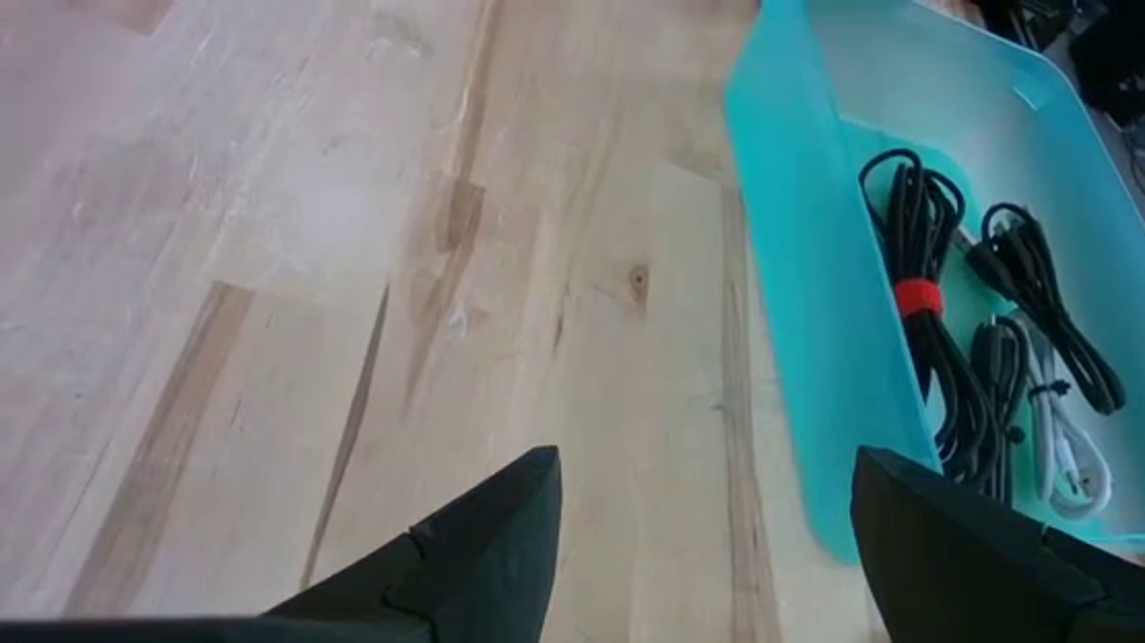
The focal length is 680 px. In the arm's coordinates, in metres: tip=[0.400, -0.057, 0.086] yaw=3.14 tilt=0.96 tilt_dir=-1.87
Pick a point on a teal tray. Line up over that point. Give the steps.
Teal tray: pixel (824, 353)
Spot straight below the gripper: (560, 600)
Error right in the picture ≈ 0.078 m
Error up in the picture ≈ 0.082 m
Picture right, in the arm's axes = (cos(yaw), sin(yaw)) = (cos(3.14), sin(3.14)) = (-1.000, 0.002)
Picture up, in the arm's axes = (-sin(yaw), cos(yaw)) = (-0.002, -1.000)
Move = error right · picture right + error up · picture up = 0.078 · (-1.000, 0.002) + 0.082 · (-0.002, -1.000) = (-0.078, -0.082) m
New position = tip + move = (0.400, -0.057) + (-0.078, -0.082) = (0.322, -0.139) m
Length of the move = √((-0.078)² + (-0.082)²) = 0.113 m
Lined up before the move (within 0.02 m)? 0.113 ≥ 0.02, so no
